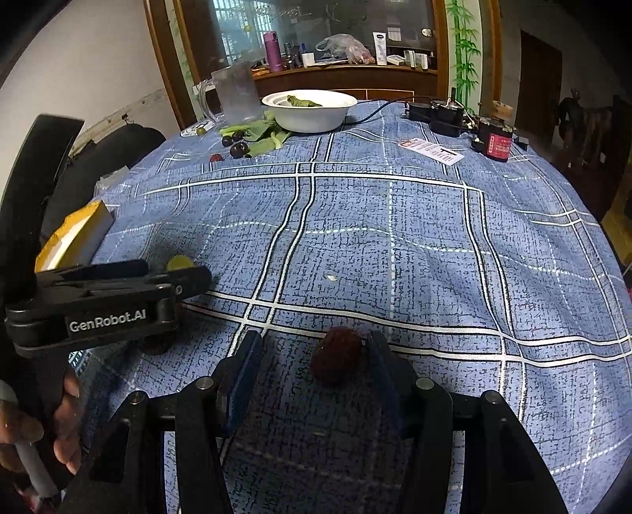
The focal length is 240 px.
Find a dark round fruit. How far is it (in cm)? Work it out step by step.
Position in the image: (336, 356)
Opposite edges: (318, 344), (353, 368)
Span in the image = √((353 - 318)² + (368 - 344)²) = 42 px
Actual span ≈ 2.1 cm
Distance = focal length · actual span / span in the image = 240 · 2.1 / 42 = 12.0 cm
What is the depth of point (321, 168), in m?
0.214
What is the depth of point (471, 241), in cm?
15.9
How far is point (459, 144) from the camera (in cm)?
28.5
